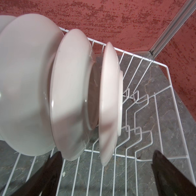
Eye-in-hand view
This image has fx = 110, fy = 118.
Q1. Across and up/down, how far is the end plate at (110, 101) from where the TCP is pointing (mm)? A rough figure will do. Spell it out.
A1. Right seven millimetres, then up twenty-four millimetres

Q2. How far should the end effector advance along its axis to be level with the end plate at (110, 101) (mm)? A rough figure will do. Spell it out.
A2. Forty-nine millimetres

